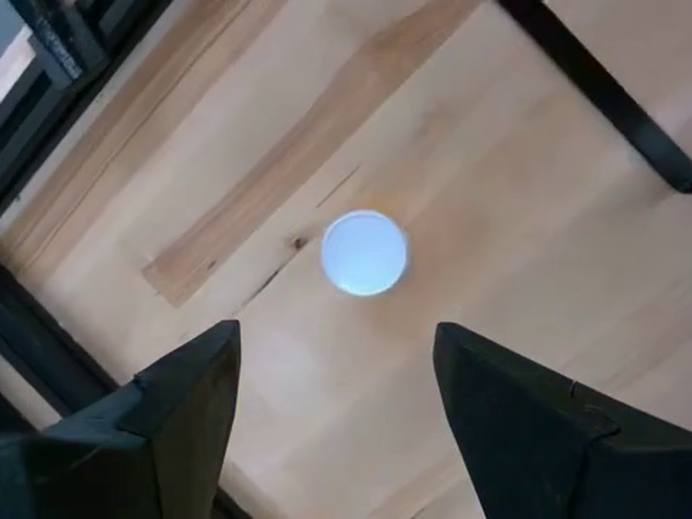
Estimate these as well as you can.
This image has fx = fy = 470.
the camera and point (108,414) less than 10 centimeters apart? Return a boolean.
True
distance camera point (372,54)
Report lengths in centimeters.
Estimated at 18.8 centimeters.
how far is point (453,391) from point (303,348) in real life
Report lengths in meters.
Just about 0.119 meters.
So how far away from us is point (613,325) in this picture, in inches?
Estimated at 7.9 inches.
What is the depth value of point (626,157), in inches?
That's 7.4 inches.
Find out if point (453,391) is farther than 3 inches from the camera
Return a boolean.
True
